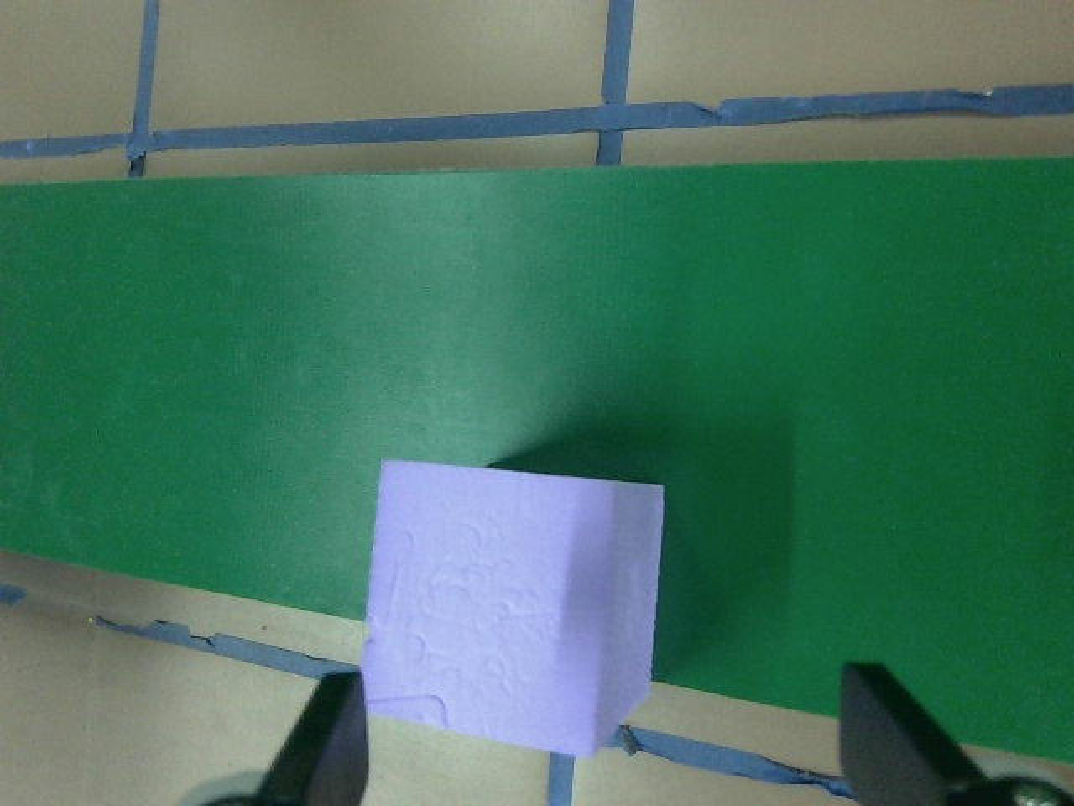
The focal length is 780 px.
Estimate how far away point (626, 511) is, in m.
0.18
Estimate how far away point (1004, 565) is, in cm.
19.5
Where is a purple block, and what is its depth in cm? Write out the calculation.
Position in the image: (512, 623)
Endpoints: (499, 741), (525, 471)
Span in the image = √((525 − 499)² + (741 − 471)²) = 271 px
Physical span ≈ 6.0 cm
Distance = focal length × physical span / span in the image = 780 × 6.0 / 271 = 17.3 cm
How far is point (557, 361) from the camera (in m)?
0.24
